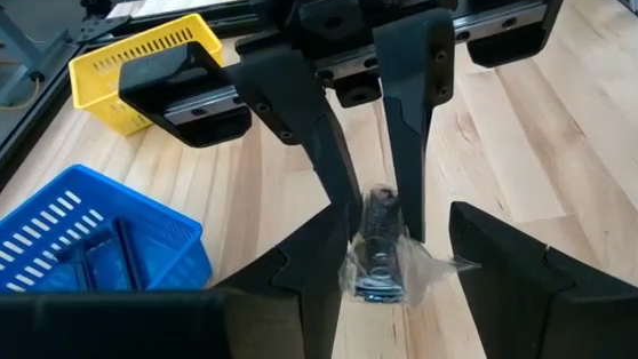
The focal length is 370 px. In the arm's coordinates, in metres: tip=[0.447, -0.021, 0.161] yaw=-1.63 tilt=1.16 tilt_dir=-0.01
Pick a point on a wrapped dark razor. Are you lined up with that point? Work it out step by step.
Wrapped dark razor: at (379, 247)
Where the gripper would land if it went straight down: (403, 233)
Offset right in the picture ≈ -0.008 m
Offset up in the picture ≈ -0.006 m
Picture right, in the arm's axes = (cos(yaw), sin(yaw)) = (cos(-1.63), sin(-1.63)) = (-0.059, -0.998)
Picture up, in the arm's axes = (-sin(yaw), cos(yaw)) = (0.998, -0.059)
Move = offset right × picture right + offset up × picture up = -0.008 × (-0.059, -0.998) + (-0.006) × (0.998, -0.059) = (-0.006, 0.008) m
Goal = tip + move = (0.447, -0.021) + (-0.006, 0.008) = (0.441, -0.013) m
Distance to move = √((-0.006)² + 0.008²) = 0.010 m
Lined up (within 0.02 m)? 0.010 < 0.02, so yes
